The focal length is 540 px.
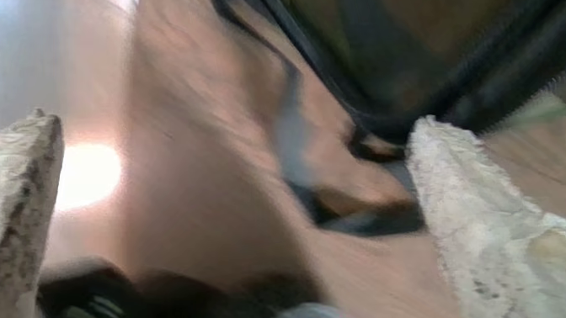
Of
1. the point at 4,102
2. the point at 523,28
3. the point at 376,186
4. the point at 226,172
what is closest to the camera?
the point at 523,28

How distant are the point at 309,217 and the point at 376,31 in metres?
0.294

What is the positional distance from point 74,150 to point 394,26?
0.763 m

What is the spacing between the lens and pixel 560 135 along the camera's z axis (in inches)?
13.93

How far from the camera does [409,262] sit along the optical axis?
44.0 cm

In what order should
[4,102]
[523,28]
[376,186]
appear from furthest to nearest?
[4,102] → [376,186] → [523,28]

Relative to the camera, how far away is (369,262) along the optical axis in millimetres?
468

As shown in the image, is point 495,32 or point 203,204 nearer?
point 495,32

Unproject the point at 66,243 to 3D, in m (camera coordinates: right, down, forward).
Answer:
(-0.413, 0.162, 0.989)

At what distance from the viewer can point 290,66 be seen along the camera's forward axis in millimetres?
502

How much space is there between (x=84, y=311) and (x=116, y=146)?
347 millimetres

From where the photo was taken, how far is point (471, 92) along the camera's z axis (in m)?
0.211

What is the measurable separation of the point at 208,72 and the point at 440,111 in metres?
0.402

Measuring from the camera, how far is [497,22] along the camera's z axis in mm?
198

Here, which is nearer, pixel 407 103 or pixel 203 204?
pixel 407 103

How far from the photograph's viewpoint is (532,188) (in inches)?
14.55

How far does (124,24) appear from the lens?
698 mm

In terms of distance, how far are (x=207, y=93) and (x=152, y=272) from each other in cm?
29.5

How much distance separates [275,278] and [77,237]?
529mm

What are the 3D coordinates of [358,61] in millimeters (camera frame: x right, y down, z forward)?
(31, -42, 246)

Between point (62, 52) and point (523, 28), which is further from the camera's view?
point (62, 52)

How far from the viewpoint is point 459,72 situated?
213mm

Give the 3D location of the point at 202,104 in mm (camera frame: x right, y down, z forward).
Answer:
(-92, -60, 608)
